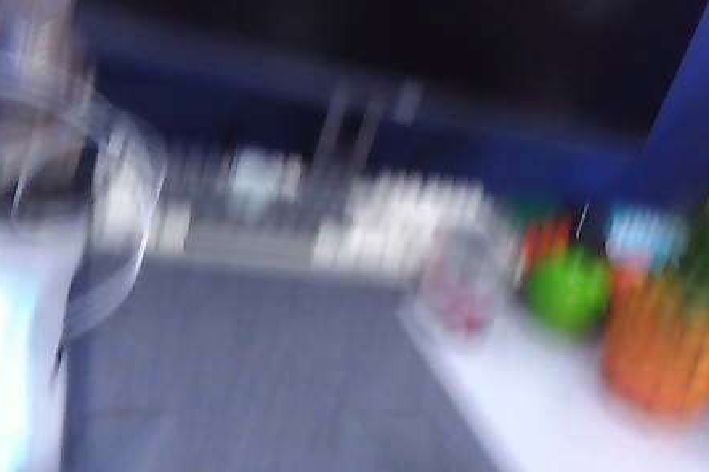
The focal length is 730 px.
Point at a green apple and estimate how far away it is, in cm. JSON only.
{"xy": [568, 283], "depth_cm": 71.0}
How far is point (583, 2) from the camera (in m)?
0.71
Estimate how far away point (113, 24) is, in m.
0.58
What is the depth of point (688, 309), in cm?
60.4
